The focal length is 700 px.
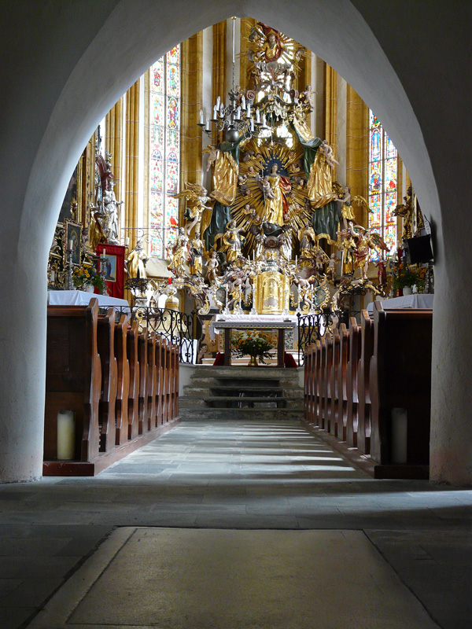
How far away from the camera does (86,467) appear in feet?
13.8

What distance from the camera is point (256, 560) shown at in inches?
91.4

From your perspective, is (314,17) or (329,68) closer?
(314,17)

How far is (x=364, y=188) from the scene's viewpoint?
1906 cm

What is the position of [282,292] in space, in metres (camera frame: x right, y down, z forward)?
(1.12, -0.53, 17.08)

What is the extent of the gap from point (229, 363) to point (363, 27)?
28.5 ft

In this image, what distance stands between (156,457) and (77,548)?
2.90 meters

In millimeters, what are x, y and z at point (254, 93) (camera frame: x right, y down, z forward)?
(507, -6047, 19172)

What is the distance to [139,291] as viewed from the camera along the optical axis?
16.2 metres

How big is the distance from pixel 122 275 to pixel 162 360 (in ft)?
24.1

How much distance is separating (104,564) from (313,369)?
6659mm

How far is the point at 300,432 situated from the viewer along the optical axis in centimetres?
767

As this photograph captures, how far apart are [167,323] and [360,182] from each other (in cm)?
674

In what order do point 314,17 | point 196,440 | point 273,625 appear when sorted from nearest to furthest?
point 273,625
point 314,17
point 196,440

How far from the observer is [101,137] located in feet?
48.3

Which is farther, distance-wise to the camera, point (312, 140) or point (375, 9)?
point (312, 140)

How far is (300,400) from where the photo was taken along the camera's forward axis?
10664 millimetres

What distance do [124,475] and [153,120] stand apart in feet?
53.0

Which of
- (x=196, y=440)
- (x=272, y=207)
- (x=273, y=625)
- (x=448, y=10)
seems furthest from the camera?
(x=272, y=207)

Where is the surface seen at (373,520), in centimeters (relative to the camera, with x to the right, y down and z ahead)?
(58, 87, 297)

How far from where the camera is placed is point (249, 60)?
19578mm

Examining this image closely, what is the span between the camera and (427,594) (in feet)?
6.52
